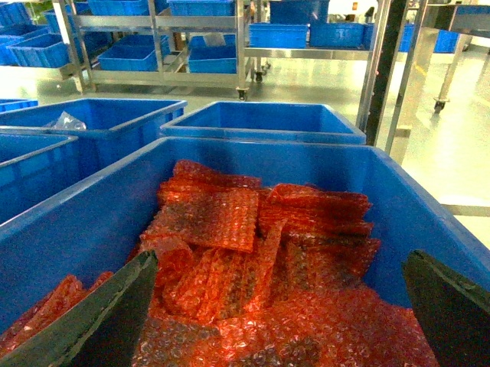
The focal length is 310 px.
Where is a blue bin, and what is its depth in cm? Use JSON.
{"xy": [227, 120], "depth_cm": 91.4}
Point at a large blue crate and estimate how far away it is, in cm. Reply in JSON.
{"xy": [112, 141], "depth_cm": 54.9}
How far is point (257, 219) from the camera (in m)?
0.393
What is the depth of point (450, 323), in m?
0.081
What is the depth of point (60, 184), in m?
0.482
